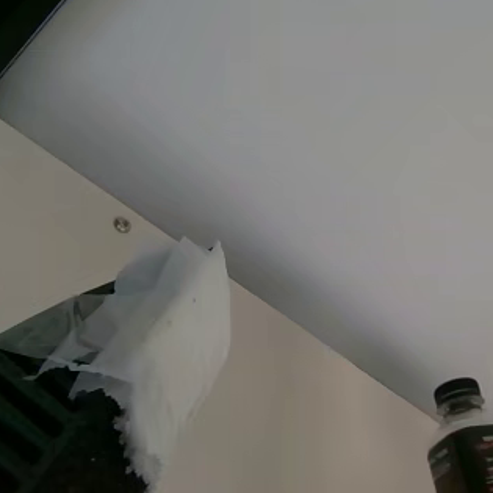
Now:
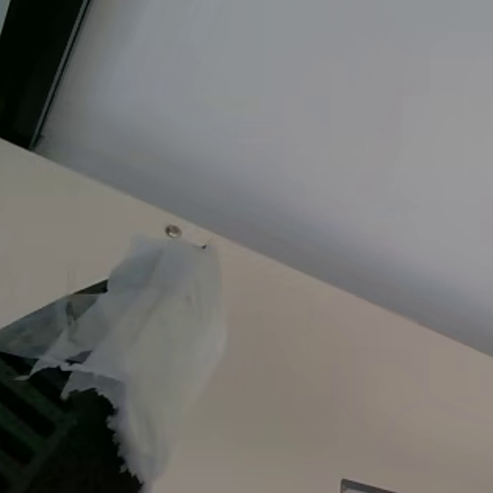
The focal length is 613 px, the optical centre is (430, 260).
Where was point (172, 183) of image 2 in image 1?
[132, 169]
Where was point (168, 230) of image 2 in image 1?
[116, 223]
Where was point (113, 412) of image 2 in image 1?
on the gripper
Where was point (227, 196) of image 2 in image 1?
[188, 195]
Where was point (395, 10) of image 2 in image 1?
[415, 62]
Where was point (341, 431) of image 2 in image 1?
[256, 471]
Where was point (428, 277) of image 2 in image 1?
[375, 319]
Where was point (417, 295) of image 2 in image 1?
[359, 333]
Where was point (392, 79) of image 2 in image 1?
[393, 125]
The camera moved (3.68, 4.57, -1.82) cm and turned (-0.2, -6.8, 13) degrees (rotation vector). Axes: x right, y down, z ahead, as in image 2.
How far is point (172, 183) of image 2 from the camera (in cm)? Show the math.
In image 1: (132, 169)
Lens distortion: small
Without the rotation = (132, 169) rotated by (0.2, 6.8, -13) degrees = (205, 229)
Disparity in y = 229 - 183 = 46 px
Pixels from centre = 229 - 260 = -31 px
Depth = (focal length * move down - pixels from centre * move ahead) / disparity = (613 * 4.57 - (-31) * (-1.82)) / 46 = (2801.41 - 56.42) / 46 = 2744.99 / 46 = 59.7 cm
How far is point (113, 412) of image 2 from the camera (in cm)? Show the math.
In image 1: it moves with the camera, so can't triangulate
Depth ~ 9.1 cm
